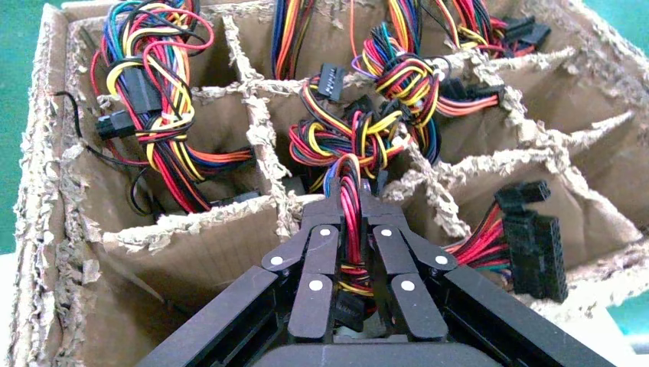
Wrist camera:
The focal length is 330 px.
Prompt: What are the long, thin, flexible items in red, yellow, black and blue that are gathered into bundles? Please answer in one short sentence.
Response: They are bundled electrical wires.

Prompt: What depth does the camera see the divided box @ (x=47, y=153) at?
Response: 0.157 metres

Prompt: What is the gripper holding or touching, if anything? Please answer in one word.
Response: Wires

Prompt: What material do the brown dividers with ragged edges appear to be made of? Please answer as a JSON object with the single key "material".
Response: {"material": "cardboard"}

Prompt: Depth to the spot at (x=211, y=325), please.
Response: 0.078 metres

